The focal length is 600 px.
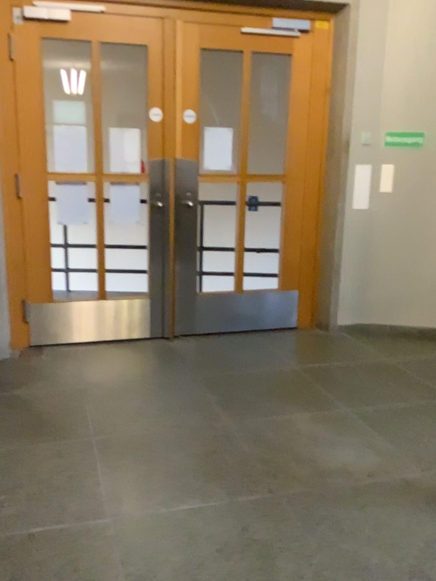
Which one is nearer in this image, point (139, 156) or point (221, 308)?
point (139, 156)

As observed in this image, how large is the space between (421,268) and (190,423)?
245cm

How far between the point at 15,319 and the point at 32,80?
159 cm

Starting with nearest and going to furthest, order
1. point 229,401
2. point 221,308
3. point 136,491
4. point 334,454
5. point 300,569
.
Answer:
point 300,569 → point 136,491 → point 334,454 → point 229,401 → point 221,308

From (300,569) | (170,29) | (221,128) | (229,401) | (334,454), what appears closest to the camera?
(300,569)

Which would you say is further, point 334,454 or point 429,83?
point 429,83

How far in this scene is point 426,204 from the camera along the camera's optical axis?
452 cm

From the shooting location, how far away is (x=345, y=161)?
4.40 meters

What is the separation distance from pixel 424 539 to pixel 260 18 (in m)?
3.44

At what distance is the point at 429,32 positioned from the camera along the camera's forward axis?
4.26 m

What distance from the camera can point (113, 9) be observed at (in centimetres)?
386

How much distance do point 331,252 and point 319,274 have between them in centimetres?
21

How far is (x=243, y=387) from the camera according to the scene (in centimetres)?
360

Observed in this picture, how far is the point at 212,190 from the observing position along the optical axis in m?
4.37

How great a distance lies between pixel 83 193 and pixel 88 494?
90.8 inches

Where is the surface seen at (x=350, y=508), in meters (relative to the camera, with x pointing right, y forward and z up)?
(0.53, 2.39, -0.87)

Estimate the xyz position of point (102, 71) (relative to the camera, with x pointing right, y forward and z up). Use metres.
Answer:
(-0.77, 3.96, 1.47)

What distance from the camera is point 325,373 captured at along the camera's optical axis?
3859 millimetres

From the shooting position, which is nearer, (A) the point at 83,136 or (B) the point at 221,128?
(A) the point at 83,136

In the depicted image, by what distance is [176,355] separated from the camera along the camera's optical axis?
413 centimetres

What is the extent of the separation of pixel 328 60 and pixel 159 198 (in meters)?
1.57

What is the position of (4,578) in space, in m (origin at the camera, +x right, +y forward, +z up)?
(-0.70, 1.94, -0.94)

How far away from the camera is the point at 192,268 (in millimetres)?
4441
